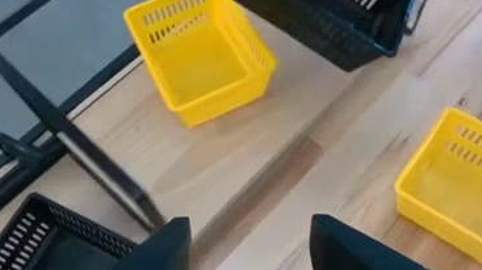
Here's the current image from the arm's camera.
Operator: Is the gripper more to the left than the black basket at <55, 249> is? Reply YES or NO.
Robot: NO
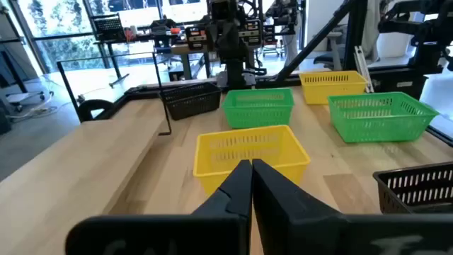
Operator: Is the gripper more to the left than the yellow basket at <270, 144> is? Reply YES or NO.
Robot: YES
